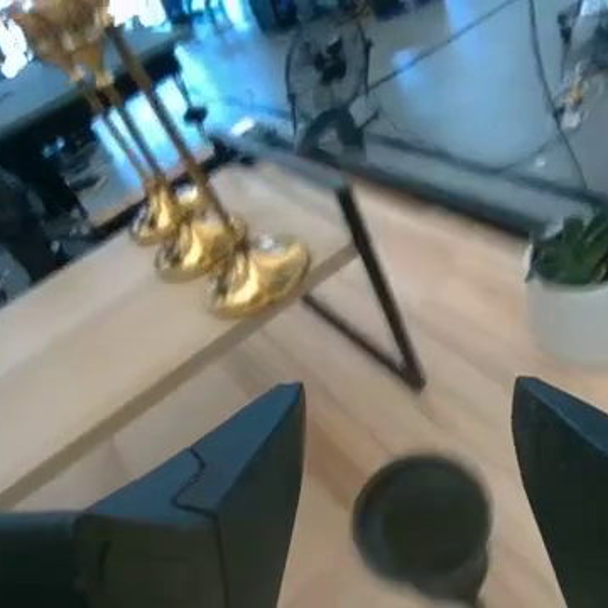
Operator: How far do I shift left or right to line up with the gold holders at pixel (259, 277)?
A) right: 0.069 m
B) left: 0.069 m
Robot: B
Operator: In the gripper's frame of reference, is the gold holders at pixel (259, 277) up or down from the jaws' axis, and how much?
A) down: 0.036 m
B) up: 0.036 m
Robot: A
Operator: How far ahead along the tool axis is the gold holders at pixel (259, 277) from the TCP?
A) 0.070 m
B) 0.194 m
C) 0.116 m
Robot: B
